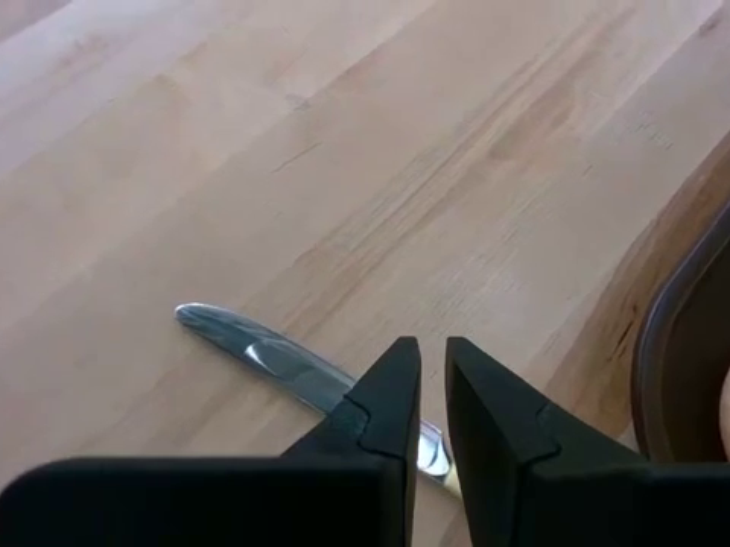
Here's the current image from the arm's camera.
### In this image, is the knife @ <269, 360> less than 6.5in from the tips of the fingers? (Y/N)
Y

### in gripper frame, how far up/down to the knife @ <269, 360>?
down: 1.2in

